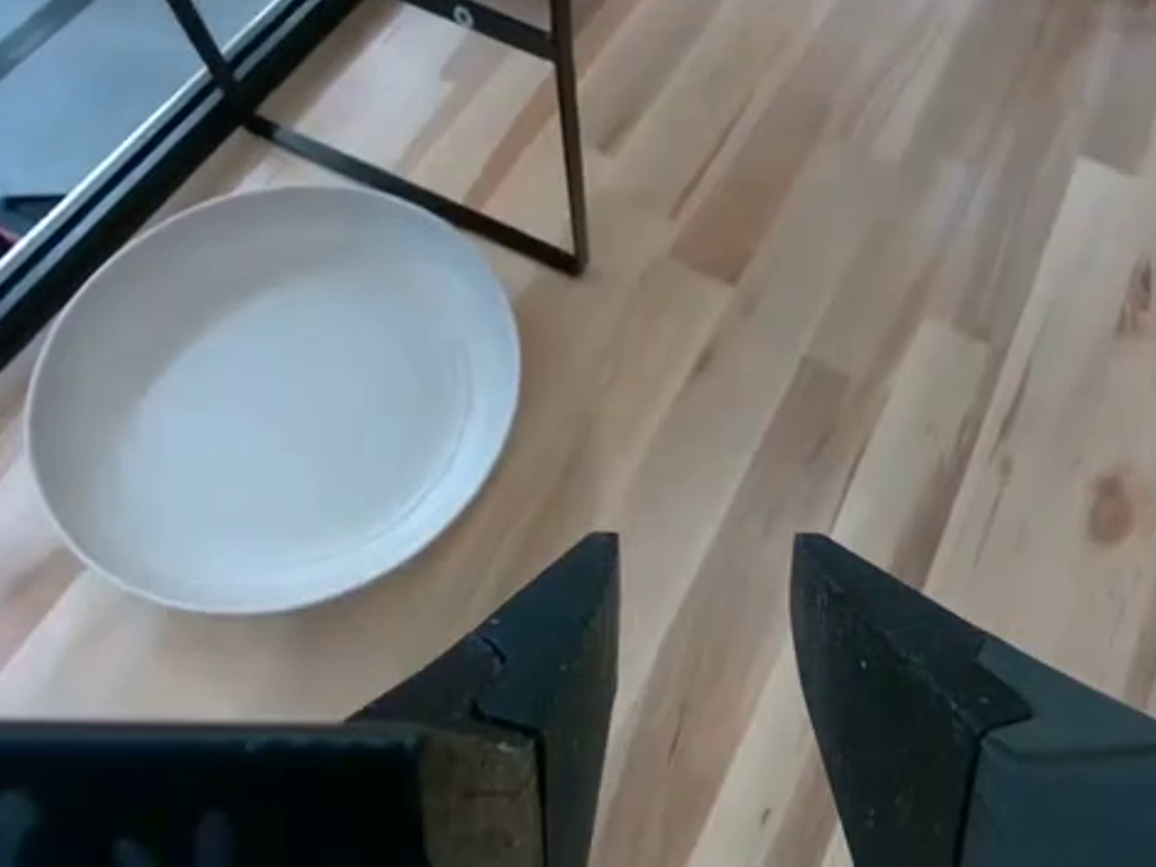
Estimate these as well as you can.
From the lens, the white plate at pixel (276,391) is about 35.8 cm away.
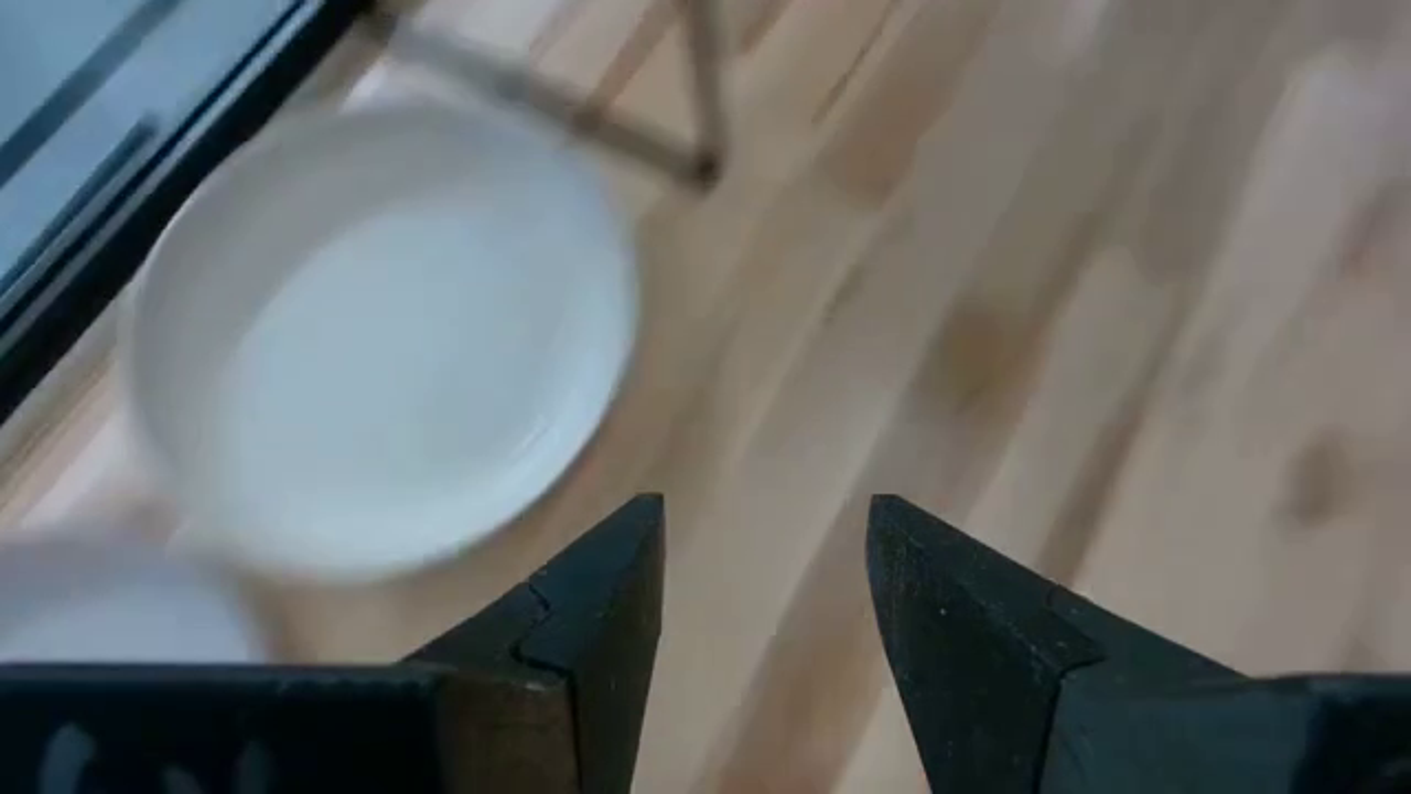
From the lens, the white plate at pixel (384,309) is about 30.4 cm away.
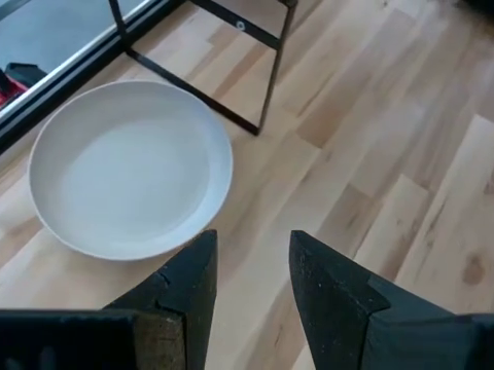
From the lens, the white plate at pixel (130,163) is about 36.2 cm away.
